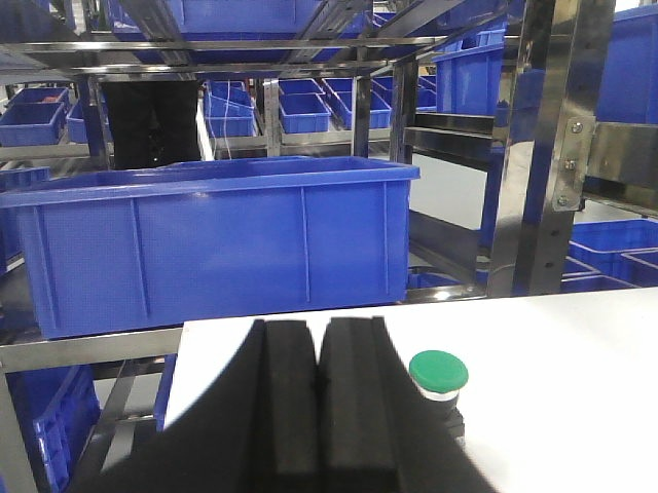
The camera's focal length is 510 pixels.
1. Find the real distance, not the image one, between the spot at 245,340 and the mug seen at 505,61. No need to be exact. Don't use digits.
not visible
2. Locate the white flat bench with one point.
576,390
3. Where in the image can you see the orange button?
can't see any orange button
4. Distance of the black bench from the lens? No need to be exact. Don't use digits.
not visible
5. Point to the small green-capped mushroom-head push button.
439,372
